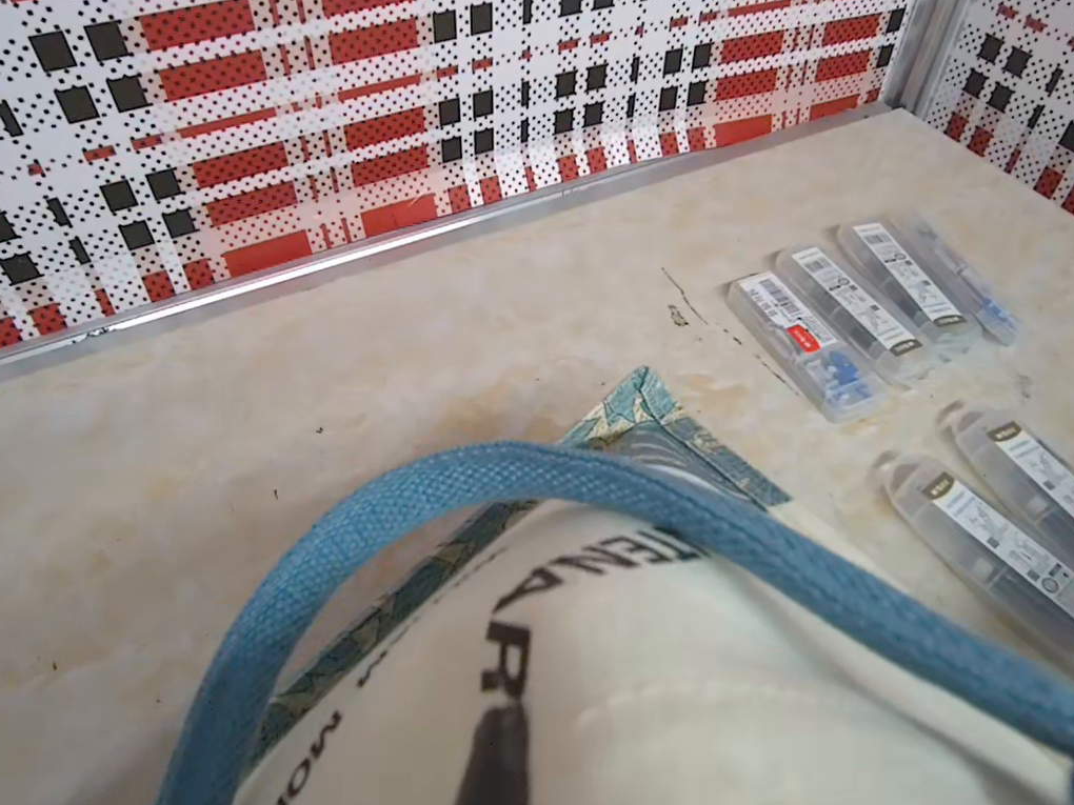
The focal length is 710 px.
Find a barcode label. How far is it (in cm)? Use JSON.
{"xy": [819, 265], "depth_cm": 55.1}
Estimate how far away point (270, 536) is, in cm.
41.2
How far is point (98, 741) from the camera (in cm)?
33.8
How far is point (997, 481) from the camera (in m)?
0.434
